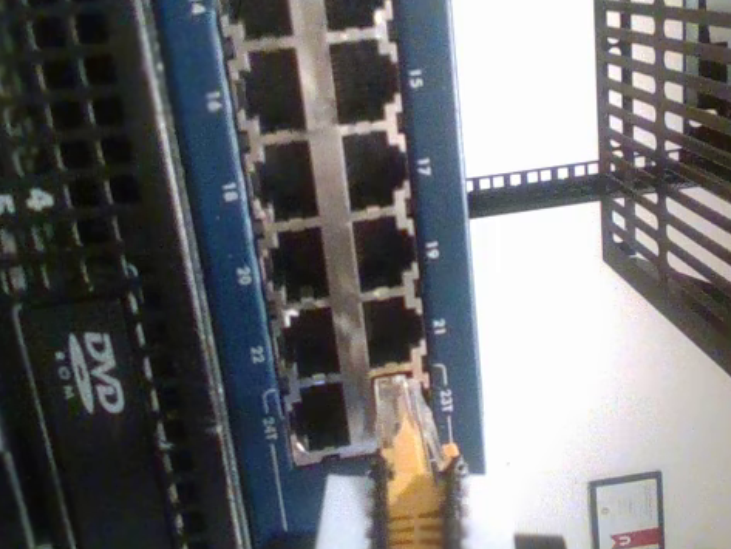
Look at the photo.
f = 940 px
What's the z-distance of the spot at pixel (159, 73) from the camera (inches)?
I'd estimate 5.5 inches.

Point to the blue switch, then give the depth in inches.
(431, 158), 5.9 inches

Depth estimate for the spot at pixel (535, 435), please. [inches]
The camera is 100.7 inches from the spot at pixel (535, 435).

